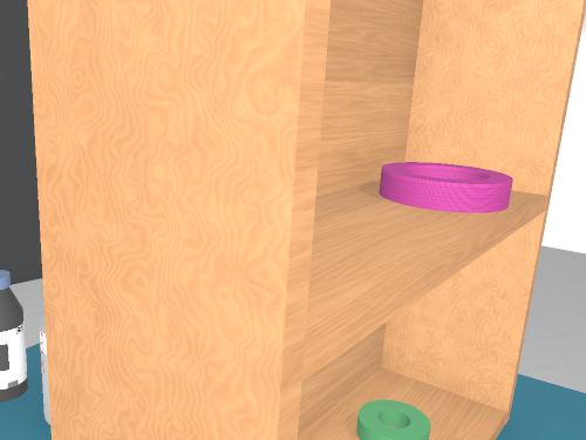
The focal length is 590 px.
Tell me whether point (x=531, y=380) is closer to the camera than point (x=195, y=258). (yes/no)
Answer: no
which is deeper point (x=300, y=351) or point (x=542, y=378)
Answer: point (x=542, y=378)
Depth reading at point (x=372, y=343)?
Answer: 69.2 cm
